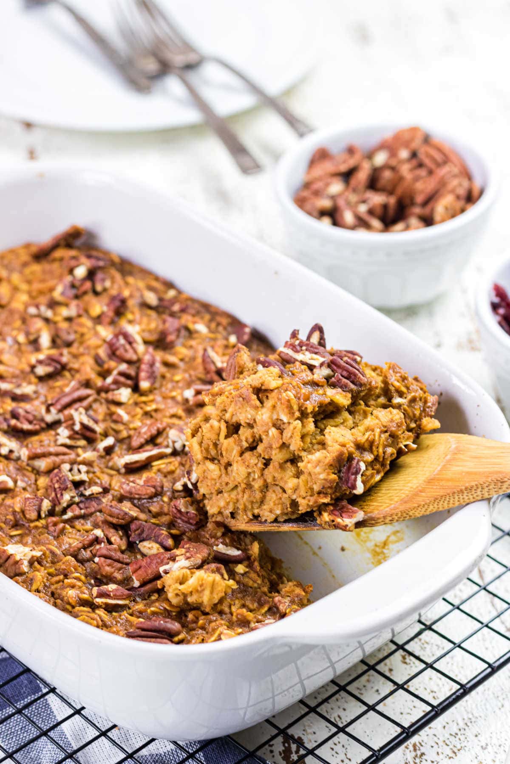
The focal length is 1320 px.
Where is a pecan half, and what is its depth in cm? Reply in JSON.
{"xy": [141, 458], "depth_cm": 54.4}
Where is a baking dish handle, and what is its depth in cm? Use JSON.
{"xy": [396, 584], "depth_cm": 46.2}
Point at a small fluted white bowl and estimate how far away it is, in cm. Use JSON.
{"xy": [382, 253], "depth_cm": 63.5}
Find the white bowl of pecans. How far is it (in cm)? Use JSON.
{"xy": [384, 209], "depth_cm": 67.4}
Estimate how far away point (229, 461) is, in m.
0.502
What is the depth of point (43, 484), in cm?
54.1
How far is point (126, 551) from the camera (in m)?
0.517
